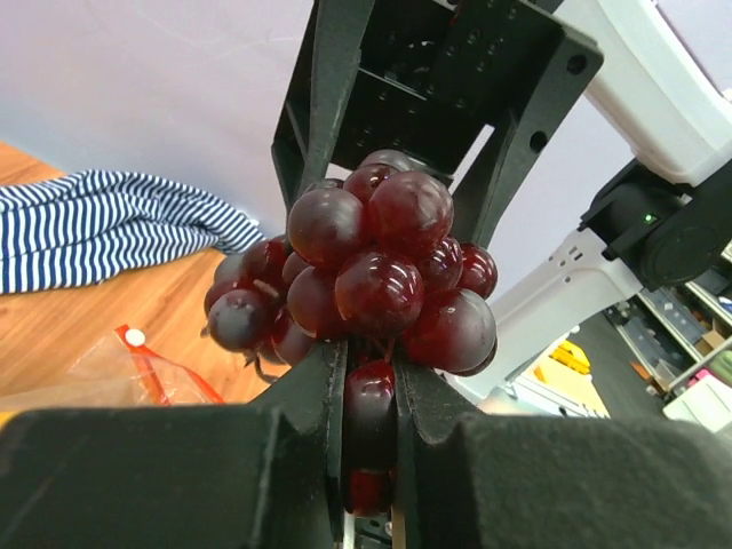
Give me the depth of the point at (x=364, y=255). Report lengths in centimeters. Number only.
10
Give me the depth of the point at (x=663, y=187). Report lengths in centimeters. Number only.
36
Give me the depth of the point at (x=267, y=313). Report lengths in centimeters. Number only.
14
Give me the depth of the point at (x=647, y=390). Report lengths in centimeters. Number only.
370
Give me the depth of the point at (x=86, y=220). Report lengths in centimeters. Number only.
53
